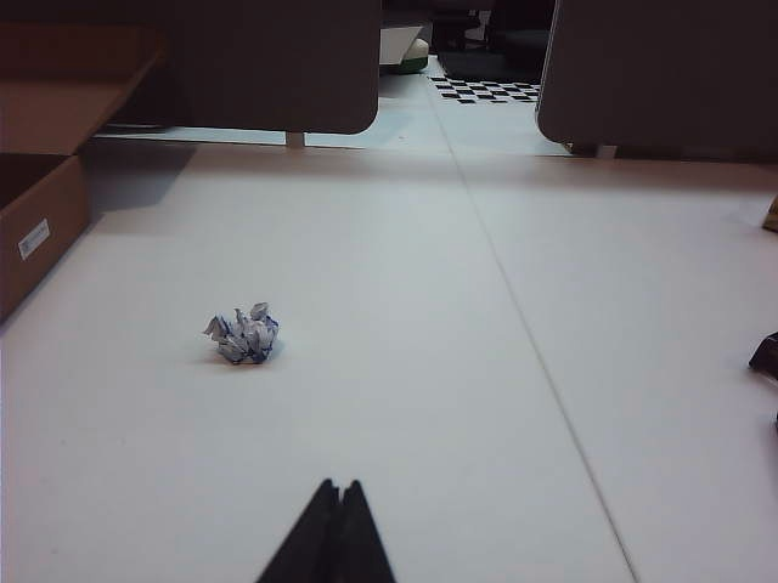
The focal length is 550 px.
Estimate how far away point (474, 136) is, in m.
0.788
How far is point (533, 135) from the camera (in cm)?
81.3
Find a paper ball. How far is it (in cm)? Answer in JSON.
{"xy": [242, 335], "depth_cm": 33.7}
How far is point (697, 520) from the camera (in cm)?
26.5
